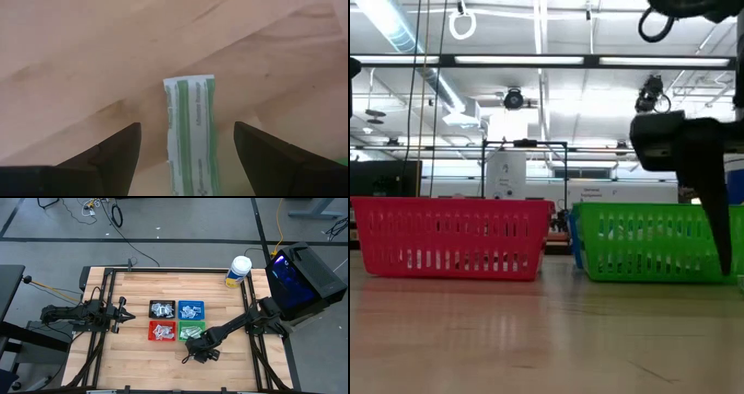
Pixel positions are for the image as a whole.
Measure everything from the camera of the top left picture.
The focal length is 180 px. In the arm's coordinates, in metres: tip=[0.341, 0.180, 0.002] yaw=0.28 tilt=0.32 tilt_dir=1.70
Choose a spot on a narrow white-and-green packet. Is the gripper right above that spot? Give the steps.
Narrow white-and-green packet: at (192, 131)
Where the gripper would land: (187, 125)
Error right in the image ≈ 0.002 m
Error up in the image ≈ -0.004 m
Image right, in the arm's axes = (cos(yaw), sin(yaw)) = (cos(0.28), sin(0.28)) = (0.961, 0.276)
Image up, in the arm's axes = (-sin(yaw), cos(yaw)) = (-0.276, 0.961)
Move = error right · image right + error up · image up = 0.002 · (0.961, 0.276) + (-0.004) · (-0.276, 0.961) = (0.003, -0.003) m
Target = tip + move = (0.341, 0.180) + (0.003, -0.003) = (0.344, 0.177) m
Distance to move = √(0.003² + (-0.003)²) = 0.004 m
Lined up (within 0.02 m)? 0.004 < 0.02, so yes
